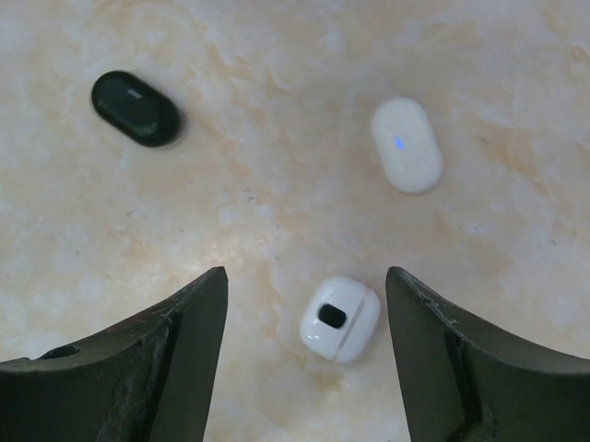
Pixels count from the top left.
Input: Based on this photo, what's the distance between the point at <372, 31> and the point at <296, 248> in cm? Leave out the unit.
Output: 17.1
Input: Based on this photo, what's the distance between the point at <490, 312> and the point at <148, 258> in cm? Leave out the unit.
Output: 24.2
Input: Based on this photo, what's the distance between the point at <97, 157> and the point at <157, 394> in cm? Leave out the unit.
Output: 26.0
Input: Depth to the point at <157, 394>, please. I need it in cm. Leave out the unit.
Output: 8.2
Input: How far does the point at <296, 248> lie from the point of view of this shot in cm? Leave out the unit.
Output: 28.1
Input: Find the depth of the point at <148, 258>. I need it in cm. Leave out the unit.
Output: 28.8
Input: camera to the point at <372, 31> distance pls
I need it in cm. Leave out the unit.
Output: 29.5
